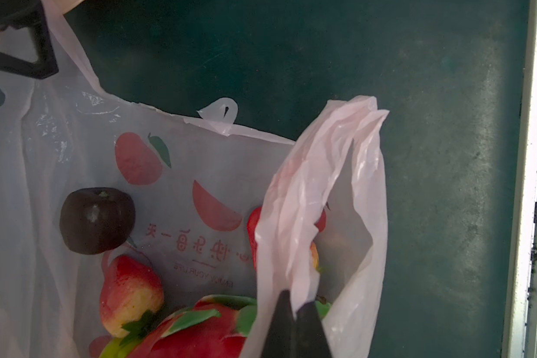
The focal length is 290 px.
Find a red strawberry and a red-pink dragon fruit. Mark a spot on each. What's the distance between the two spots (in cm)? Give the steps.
Red strawberry: pixel (132, 294), depth ≈ 24.4 cm
Red-pink dragon fruit: pixel (180, 357), depth ≈ 19.1 cm
Difference across the image ≈ 6.2 cm
Depth difference = 24.4 - 19.1 = 5.3 cm
Total distance = √(difference across the image² + depth difference²) = √(6.2² + 5.3²) = 8.2 cm
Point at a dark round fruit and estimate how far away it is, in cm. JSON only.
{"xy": [97, 220], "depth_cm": 25.3}
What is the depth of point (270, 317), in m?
0.085
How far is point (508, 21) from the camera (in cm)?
23.2
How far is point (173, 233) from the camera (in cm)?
29.4
